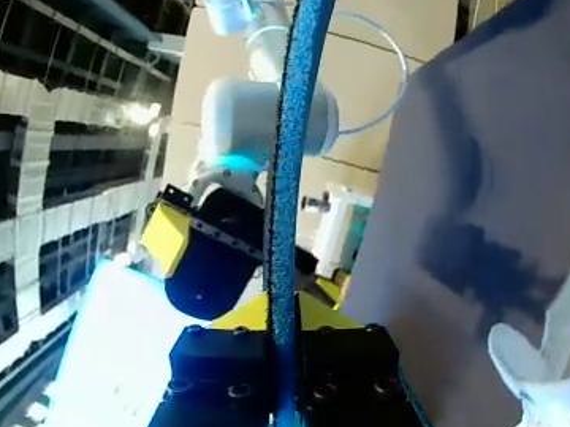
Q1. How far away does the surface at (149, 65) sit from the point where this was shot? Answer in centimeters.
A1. 645.1 cm

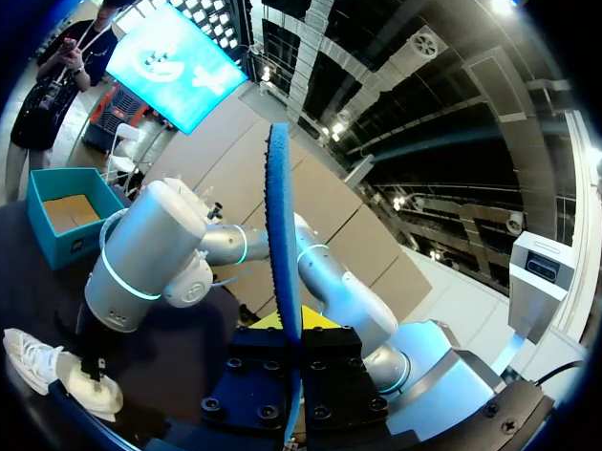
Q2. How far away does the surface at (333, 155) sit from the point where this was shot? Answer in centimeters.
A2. 806.4 cm

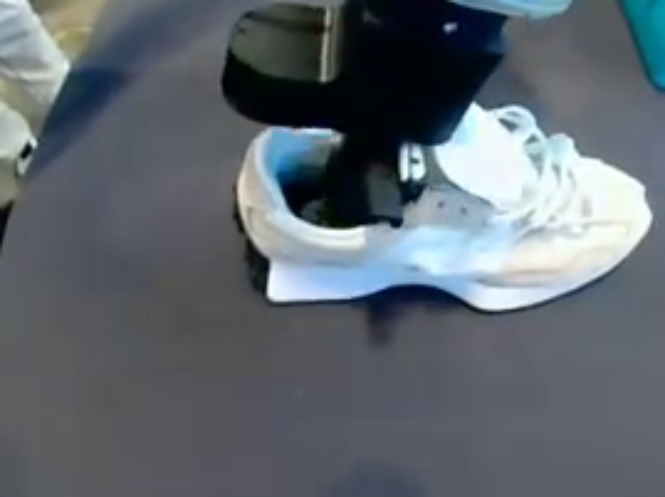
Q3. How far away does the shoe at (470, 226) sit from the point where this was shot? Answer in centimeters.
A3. 29.8 cm

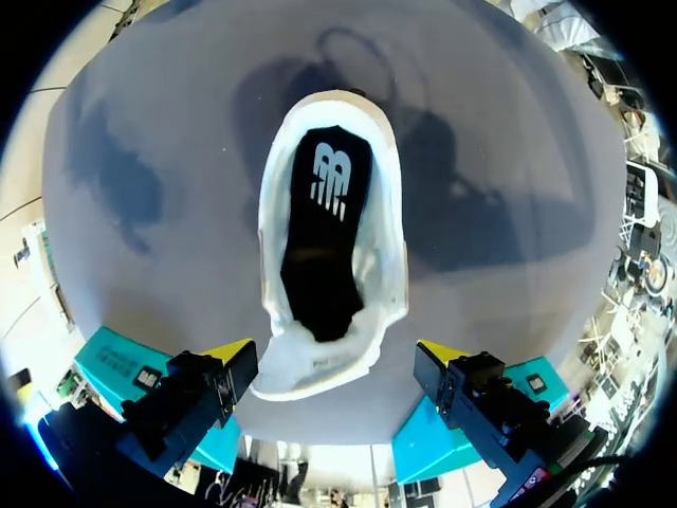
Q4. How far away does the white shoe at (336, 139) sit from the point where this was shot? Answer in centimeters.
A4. 15.0 cm

